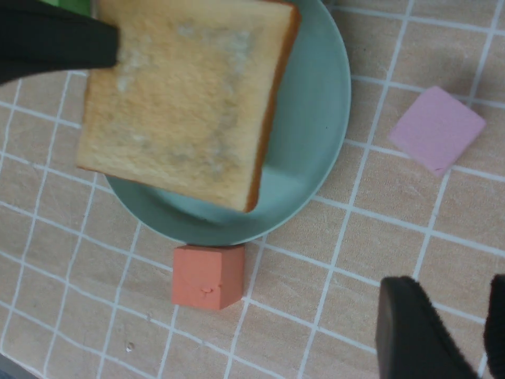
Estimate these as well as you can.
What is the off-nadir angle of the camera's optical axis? 22 deg
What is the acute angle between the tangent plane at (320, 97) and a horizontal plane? 9 deg
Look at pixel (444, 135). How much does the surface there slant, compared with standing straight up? 90 deg
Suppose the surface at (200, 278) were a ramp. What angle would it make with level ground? 3 deg
